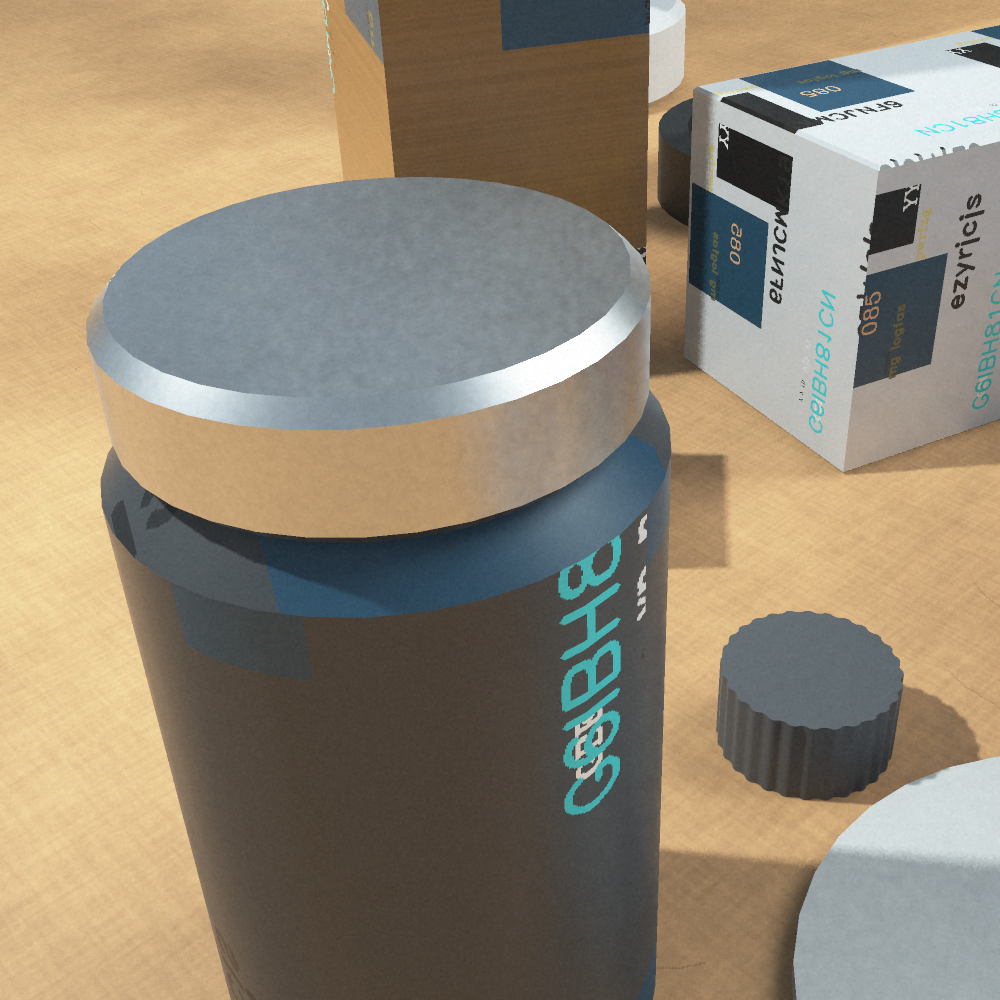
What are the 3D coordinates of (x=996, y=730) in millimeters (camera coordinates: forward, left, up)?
(234, -89, -41)

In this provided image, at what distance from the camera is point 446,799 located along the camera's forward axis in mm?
130

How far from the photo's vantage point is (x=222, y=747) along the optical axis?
0.13m

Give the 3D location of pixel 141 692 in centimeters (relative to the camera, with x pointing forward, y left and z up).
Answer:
(25.3, 7.0, -3.7)

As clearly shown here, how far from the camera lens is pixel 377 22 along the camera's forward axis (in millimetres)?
291

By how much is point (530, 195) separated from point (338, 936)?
84 millimetres

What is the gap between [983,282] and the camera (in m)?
0.29

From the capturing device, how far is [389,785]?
12.8cm

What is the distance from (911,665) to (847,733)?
42 mm

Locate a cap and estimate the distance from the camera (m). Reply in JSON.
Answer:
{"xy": [808, 704], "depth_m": 0.218}

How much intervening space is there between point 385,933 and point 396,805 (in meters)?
0.02

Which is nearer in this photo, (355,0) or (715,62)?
(355,0)

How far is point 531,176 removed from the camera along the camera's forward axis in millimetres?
316

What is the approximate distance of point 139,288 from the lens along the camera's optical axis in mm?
130

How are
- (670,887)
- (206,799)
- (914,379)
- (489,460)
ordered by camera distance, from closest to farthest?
(489,460)
(206,799)
(670,887)
(914,379)

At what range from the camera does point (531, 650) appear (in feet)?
0.41

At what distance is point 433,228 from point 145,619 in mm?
50

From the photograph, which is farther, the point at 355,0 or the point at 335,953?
the point at 355,0
